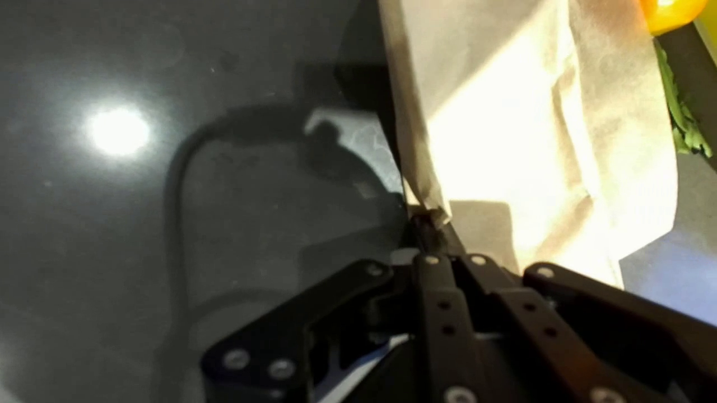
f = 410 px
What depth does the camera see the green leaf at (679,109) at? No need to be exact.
7 in
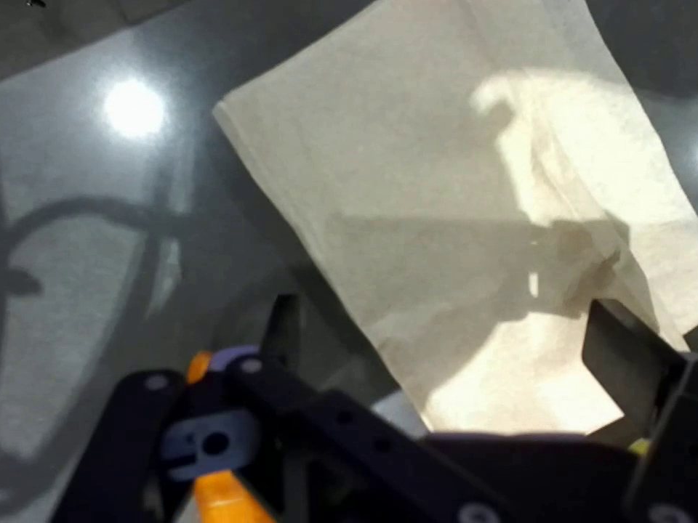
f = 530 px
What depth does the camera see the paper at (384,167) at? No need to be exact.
7 in
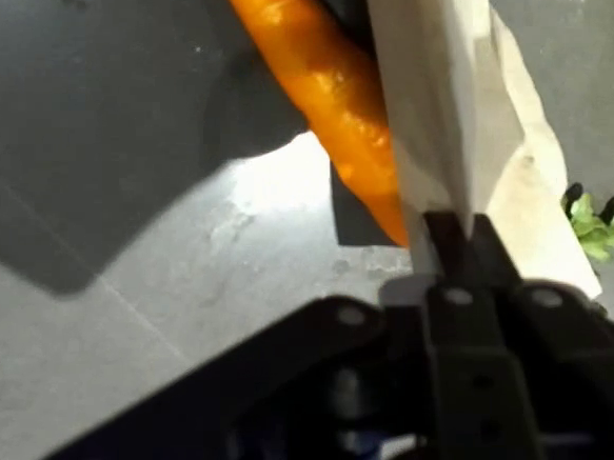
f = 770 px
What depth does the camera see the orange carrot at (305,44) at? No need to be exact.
9 in
